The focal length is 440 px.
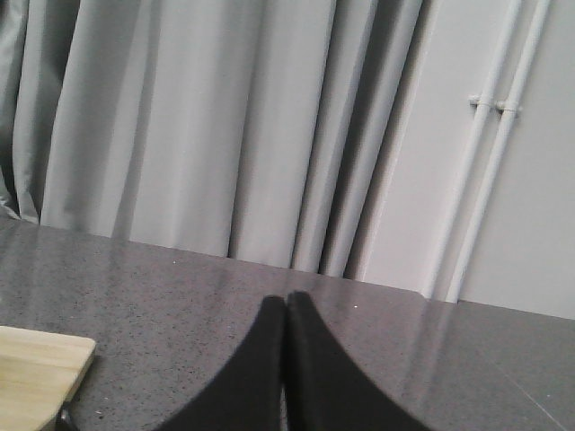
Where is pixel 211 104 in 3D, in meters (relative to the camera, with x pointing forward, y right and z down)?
(0.686, -0.123, -0.158)

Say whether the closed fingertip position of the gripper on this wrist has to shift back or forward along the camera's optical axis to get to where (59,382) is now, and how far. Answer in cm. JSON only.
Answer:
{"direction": "forward", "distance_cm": 20.5}

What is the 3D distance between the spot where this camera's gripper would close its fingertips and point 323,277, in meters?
0.657

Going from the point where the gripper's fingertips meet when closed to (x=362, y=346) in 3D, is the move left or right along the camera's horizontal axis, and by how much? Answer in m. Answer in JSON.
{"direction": "right", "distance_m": 0.087}

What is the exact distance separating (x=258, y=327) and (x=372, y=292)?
0.679 m

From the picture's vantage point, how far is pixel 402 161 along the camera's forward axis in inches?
29.61

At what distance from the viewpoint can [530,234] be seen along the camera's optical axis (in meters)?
0.809

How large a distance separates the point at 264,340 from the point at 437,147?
0.724 m

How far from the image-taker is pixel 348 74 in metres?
0.703

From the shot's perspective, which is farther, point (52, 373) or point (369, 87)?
point (369, 87)

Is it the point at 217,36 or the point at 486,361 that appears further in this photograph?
the point at 217,36

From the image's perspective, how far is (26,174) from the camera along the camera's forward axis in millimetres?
667

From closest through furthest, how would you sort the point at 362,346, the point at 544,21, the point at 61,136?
the point at 362,346 → the point at 61,136 → the point at 544,21

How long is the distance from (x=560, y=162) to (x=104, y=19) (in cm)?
78.3

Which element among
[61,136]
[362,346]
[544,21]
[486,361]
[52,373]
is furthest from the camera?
[544,21]

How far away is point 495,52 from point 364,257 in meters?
0.403

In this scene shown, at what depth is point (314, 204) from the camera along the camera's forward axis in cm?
74.6

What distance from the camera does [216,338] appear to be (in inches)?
18.69

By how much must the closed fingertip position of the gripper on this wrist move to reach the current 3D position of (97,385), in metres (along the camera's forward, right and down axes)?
(0.240, -0.156, 0.112)

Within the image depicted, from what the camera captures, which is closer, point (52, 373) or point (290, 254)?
point (52, 373)

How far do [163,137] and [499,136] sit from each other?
1.839 ft

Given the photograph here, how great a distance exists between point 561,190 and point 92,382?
0.796m

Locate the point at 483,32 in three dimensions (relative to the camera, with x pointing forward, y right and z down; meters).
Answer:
(0.723, 0.314, -0.282)

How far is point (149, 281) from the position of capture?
57.9 cm

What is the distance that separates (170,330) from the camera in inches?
18.40

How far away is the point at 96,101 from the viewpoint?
0.676 metres

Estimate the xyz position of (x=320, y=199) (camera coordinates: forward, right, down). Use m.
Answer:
(0.744, 0.050, -0.011)
